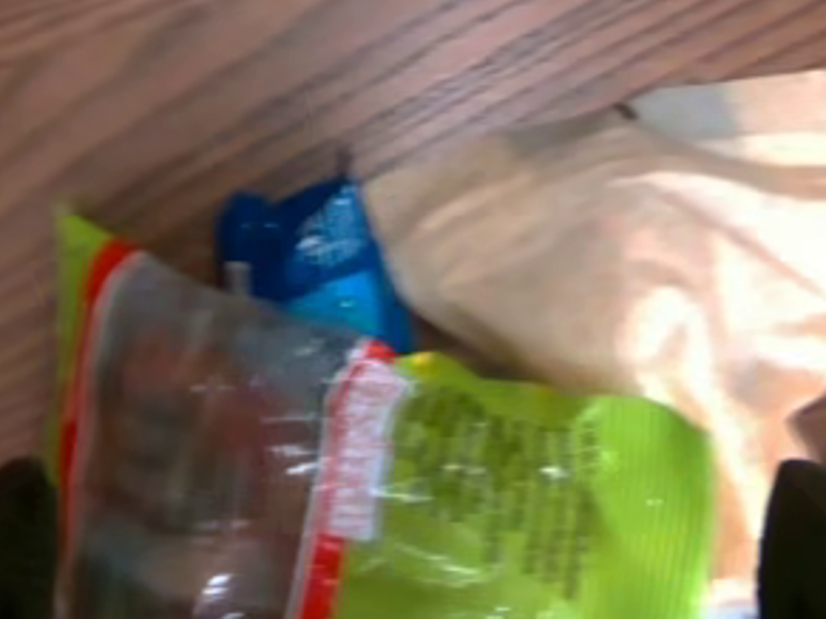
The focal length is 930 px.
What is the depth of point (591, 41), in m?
0.28
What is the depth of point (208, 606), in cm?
21.4
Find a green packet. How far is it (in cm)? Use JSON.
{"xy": [367, 521], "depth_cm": 21.0}
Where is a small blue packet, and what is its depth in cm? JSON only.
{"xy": [296, 242], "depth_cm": 22.8}
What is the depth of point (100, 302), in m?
0.23
